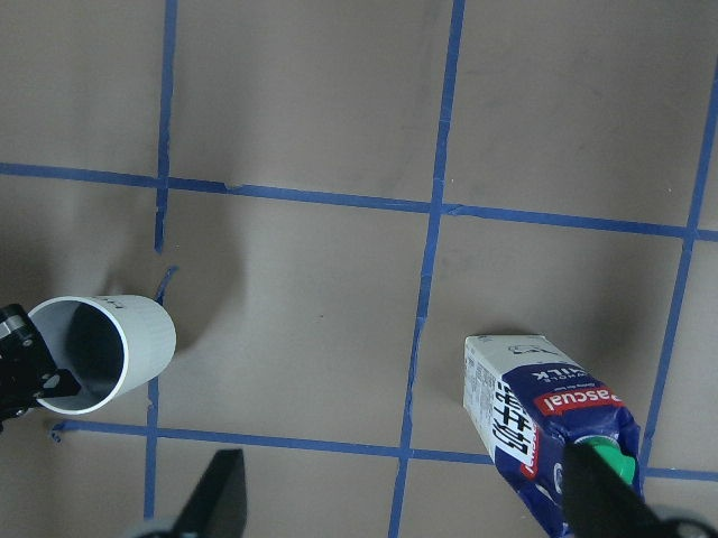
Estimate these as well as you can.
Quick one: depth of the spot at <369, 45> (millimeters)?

445

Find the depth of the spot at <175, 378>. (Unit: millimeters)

491

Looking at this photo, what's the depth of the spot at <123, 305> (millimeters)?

409

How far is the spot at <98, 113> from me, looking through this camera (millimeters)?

452

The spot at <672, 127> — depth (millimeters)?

460

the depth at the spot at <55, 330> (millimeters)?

401

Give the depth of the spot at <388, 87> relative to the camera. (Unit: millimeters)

451

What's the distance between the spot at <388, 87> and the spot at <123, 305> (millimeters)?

283

